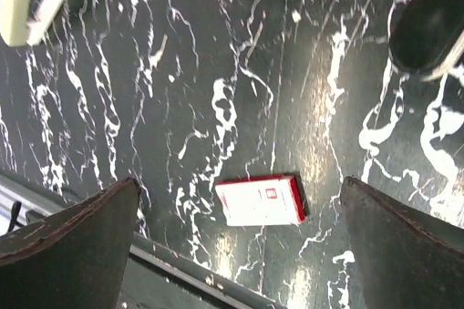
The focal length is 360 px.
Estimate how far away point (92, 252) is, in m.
0.103
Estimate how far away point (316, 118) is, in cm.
26.8
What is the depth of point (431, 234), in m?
0.085
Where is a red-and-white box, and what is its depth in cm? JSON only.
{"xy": [264, 200], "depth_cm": 30.0}
